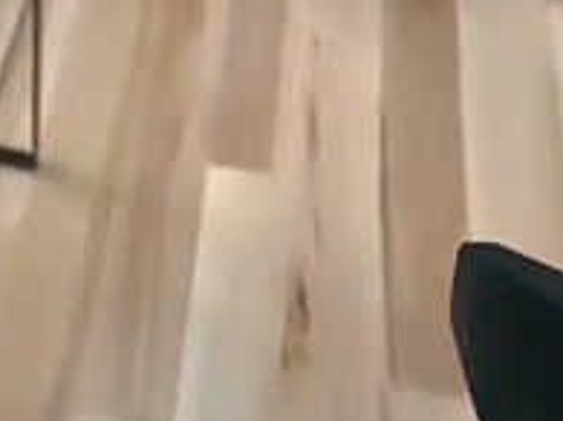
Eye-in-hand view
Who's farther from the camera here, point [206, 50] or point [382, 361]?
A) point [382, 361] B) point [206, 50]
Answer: B) point [206, 50]
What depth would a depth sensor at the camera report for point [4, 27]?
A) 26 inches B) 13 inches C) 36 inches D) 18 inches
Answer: B) 13 inches
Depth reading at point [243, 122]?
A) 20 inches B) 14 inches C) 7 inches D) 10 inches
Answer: A) 20 inches
